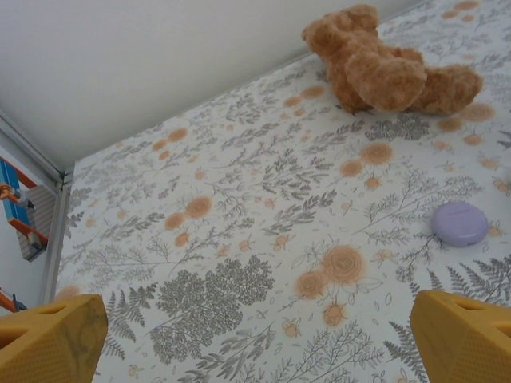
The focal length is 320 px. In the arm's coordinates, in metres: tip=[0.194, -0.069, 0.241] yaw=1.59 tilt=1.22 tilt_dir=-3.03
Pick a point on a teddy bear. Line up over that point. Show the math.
Teddy bear: pixel (383, 68)
Where the gripper would land: below the picture
Offset right in the picture ≈ 0.129 m
Offset up in the picture ≈ 0.330 m
Picture right, in the arm's axes = (cos(yaw), sin(yaw)) = (cos(1.59), sin(1.59)) = (-0.019, 1.000)
Picture up, in the arm's axes = (-sin(yaw), cos(yaw)) = (-1.000, -0.019)
Move = offset right × picture right + offset up × picture up = 0.129 × (-0.019, 1.000) + 0.330 × (-1.000, -0.019) = (-0.332, 0.123) m
Goal = tip + move = (0.194, -0.069) + (-0.332, 0.123) = (-0.138, 0.054) m
Length of the move = √((-0.332)² + 0.123²) = 0.354 m
Lined up already (within 0.02 m)? 0.354 ≥ 0.02, so no
